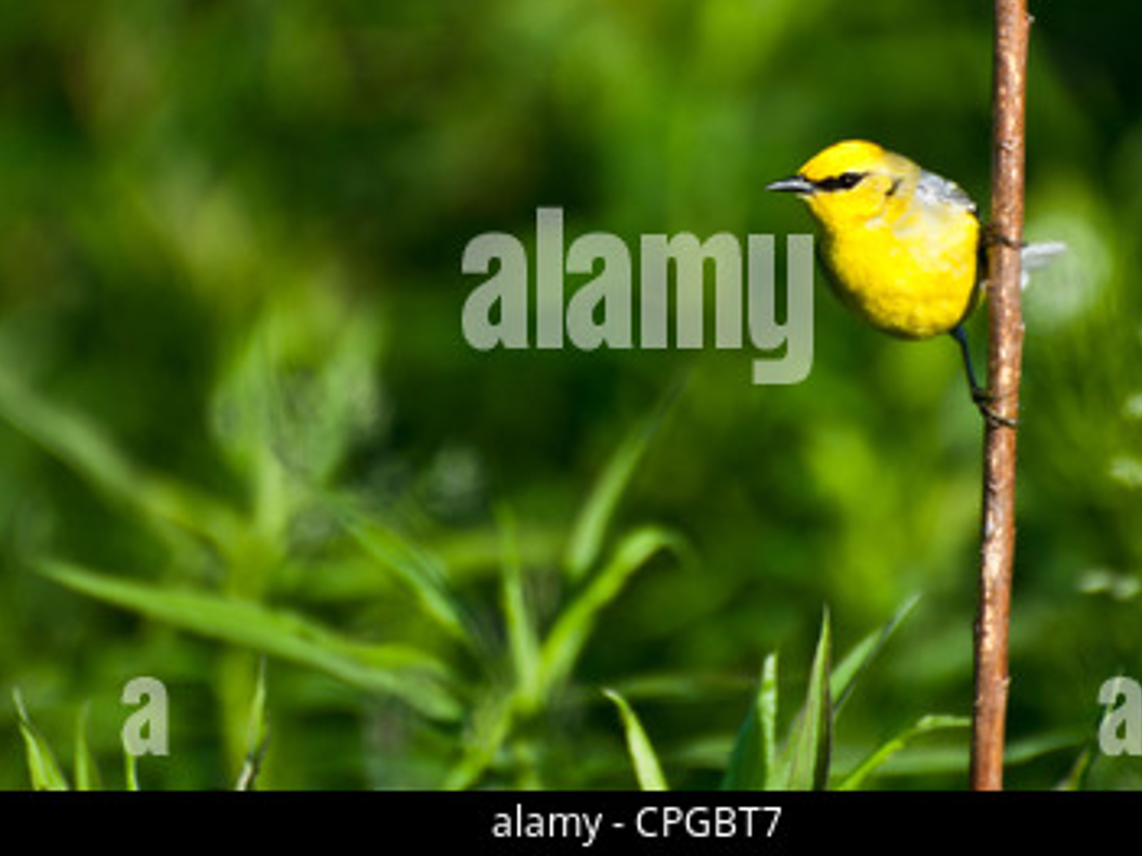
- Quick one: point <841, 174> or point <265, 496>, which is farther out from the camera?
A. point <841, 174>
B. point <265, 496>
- B
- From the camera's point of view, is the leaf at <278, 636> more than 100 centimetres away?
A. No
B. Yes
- A
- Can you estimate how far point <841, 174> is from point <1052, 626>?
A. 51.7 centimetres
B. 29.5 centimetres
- B
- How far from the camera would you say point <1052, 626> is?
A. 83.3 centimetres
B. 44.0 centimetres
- A
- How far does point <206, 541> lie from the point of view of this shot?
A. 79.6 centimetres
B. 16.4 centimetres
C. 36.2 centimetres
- A
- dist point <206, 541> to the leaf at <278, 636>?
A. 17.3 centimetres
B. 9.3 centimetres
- A
